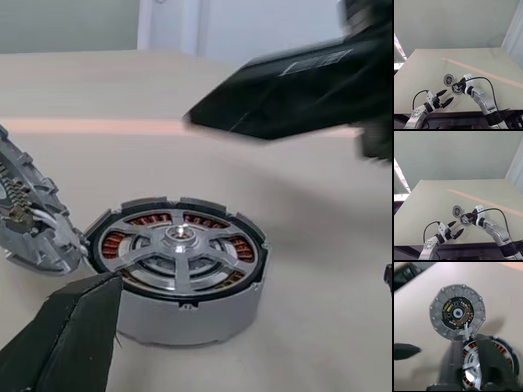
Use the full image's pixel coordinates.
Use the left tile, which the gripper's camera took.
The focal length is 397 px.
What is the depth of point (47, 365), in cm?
6.3
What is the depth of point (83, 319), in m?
0.077
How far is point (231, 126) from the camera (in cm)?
14.7
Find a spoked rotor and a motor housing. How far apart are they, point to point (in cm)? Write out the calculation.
Spoked rotor: at (181, 244), depth ≈ 16.8 cm
Motor housing: at (181, 293), depth ≈ 14.8 cm
Gap across the image ≈ 1.8 cm
Depth gap = 16.8 - 14.8 = 2.0 cm
Distance = √(gap across the image² + depth gap²) = √(1.8² + 2.0²) = 2.7 cm
